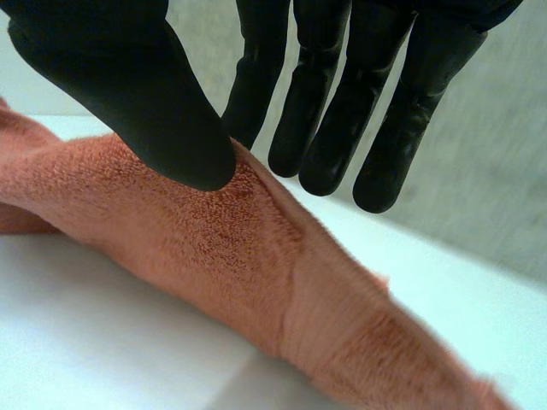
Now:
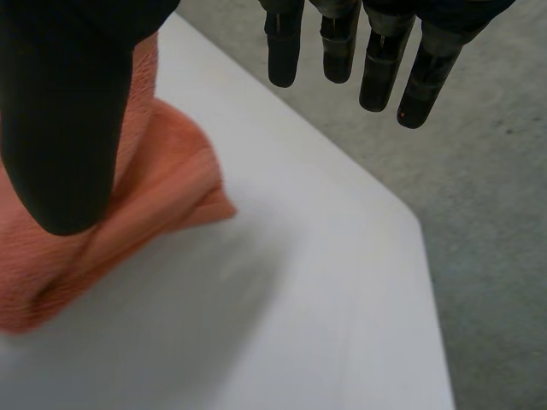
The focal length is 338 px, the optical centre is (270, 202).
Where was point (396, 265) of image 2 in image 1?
out of view
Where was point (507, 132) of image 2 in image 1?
out of view
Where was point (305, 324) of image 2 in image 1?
out of view
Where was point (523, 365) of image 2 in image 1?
out of view
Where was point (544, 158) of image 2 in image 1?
out of view
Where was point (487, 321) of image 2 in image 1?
out of view
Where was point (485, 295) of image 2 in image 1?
out of view
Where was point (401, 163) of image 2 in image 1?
out of view
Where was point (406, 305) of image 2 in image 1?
out of view
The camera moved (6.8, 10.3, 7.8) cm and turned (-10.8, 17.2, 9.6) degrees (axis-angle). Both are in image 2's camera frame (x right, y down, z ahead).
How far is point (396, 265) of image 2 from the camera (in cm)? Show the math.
In image 1: out of view, so can't triangulate
Estimated depth ~ 43.3 cm
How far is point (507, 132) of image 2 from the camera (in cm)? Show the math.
In image 1: out of view, so can't triangulate
Estimated depth ~ 56.6 cm
